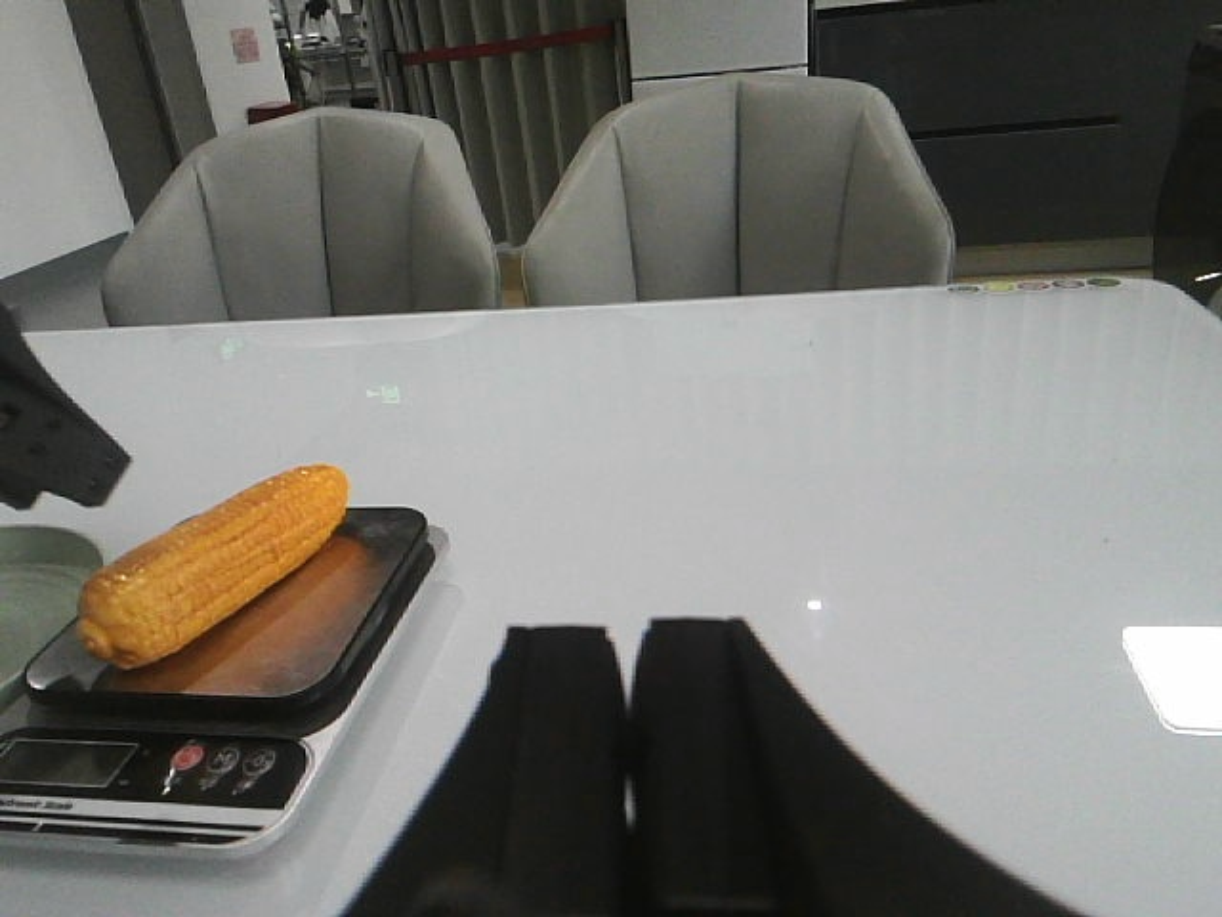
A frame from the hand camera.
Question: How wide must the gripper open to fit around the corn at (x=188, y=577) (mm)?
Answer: 42 millimeters

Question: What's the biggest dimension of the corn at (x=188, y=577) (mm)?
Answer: 128 millimeters

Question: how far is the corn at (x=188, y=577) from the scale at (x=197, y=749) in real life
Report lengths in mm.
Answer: 66 millimeters

